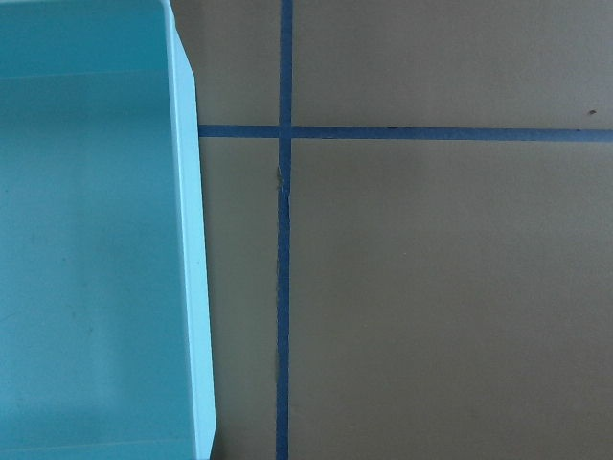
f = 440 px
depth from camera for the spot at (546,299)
0.379 m.
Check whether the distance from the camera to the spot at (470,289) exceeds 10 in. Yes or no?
Yes.
